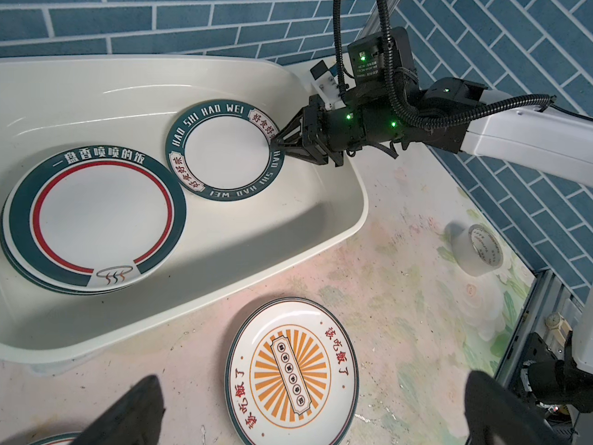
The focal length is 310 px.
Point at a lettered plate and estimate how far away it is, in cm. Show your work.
Location: (92, 219)
Opposite edges: (90, 146), (95, 292)
Span in pixels = sqrt((95 - 90)**2 + (292 - 146)**2) = 146 px
Actual span ~ 17.7 cm
Depth = focal length * actual span / span in pixels = 310 * 17.7 / 146 = 37.6 cm
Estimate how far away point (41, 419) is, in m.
0.293
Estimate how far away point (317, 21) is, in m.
0.687
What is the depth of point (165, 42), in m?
0.484
